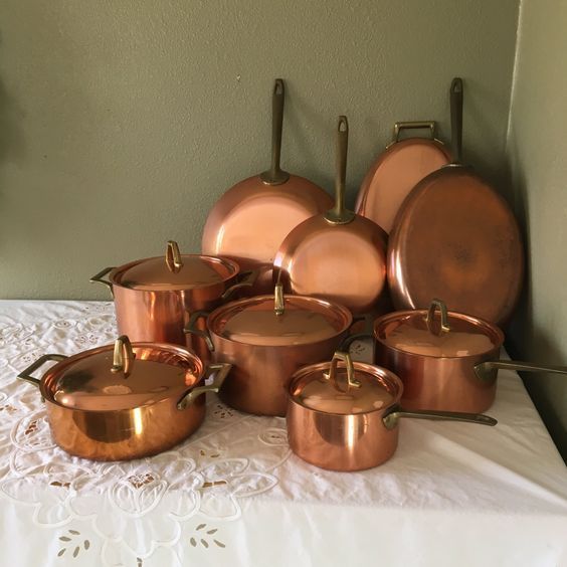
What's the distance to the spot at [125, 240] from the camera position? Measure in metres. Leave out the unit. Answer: 1.98
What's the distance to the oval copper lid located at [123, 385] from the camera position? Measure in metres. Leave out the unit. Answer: 1.38
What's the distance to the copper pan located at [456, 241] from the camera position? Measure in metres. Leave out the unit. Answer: 1.69
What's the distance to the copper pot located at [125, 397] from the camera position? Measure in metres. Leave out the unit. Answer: 1.36
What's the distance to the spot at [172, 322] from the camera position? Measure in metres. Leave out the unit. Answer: 1.59
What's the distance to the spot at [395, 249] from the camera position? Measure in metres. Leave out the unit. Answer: 1.70
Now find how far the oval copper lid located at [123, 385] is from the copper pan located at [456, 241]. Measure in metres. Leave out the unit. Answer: 0.67
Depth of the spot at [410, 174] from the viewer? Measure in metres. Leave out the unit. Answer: 1.80
